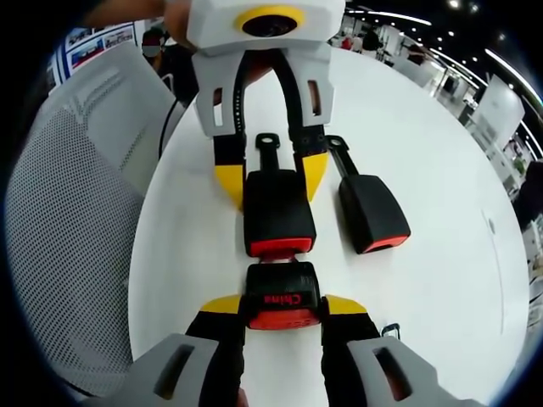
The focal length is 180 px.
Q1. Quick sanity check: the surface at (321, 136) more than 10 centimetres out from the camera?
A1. yes

